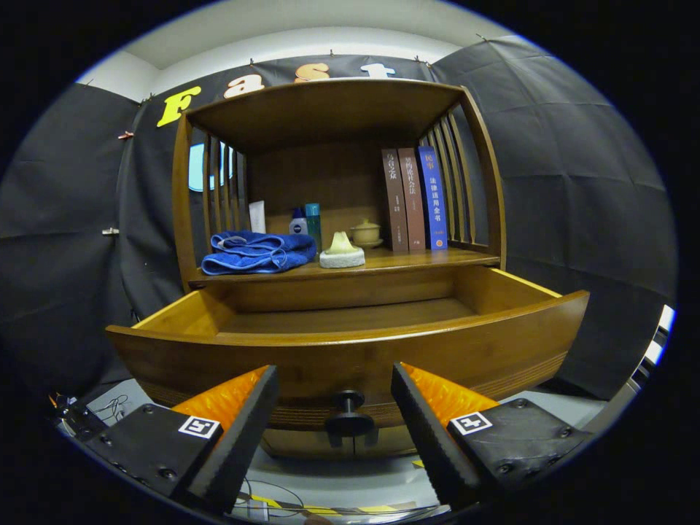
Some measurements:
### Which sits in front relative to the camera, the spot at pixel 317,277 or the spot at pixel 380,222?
The spot at pixel 317,277 is in front.

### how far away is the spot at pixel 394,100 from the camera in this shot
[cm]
Approximately 37.2 centimetres.

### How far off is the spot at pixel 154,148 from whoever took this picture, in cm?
The camera is 81.1 centimetres from the spot at pixel 154,148.

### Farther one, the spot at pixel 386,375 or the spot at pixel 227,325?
The spot at pixel 227,325, it's more distant.

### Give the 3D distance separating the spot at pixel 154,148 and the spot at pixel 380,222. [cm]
~129.9 centimetres

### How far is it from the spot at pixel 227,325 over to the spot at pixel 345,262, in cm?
About 27.4 centimetres.

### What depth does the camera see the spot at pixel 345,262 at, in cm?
The camera is 36.3 centimetres from the spot at pixel 345,262.

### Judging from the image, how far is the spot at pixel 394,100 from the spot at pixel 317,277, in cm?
That's roughly 43.3 centimetres.

